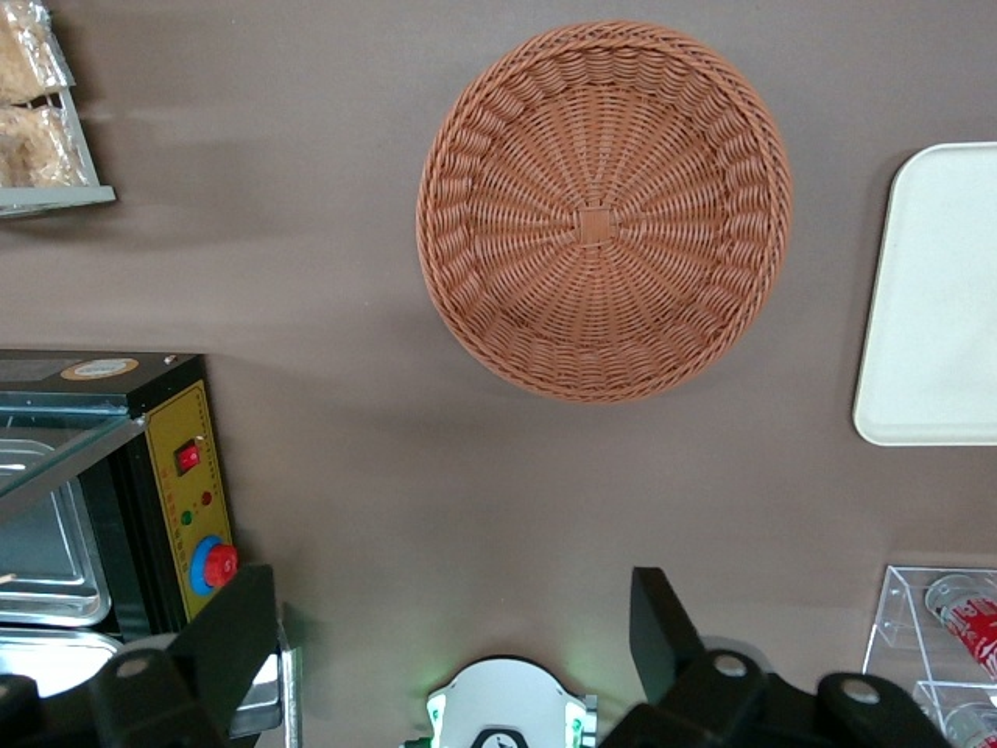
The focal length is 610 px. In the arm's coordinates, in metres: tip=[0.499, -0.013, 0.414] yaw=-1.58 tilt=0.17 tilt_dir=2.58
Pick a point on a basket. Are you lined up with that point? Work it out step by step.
Basket: pixel (605, 211)
Going straight down, the gripper lands at: (527, 303)
Error right in the image: about 0.066 m
Error up in the image: about 0.080 m
Image right, in the arm's axes = (cos(yaw), sin(yaw)) = (cos(-1.58), sin(-1.58)) = (-0.009, -1.000)
Image up, in the arm's axes = (-sin(yaw), cos(yaw)) = (1.000, -0.009)
Move = error right * image right + error up * image up = 0.066 * (-0.009, -1.000) + 0.080 * (1.000, -0.009) = (0.079, -0.067) m
Goal = tip + move = (0.499, -0.013) + (0.079, -0.067) = (0.578, -0.080) m
Distance to move = sqrt(0.079^2 + (-0.067)^2) = 0.104 m
Lined up (within 0.02 m)? 0.104 >= 0.02, so no
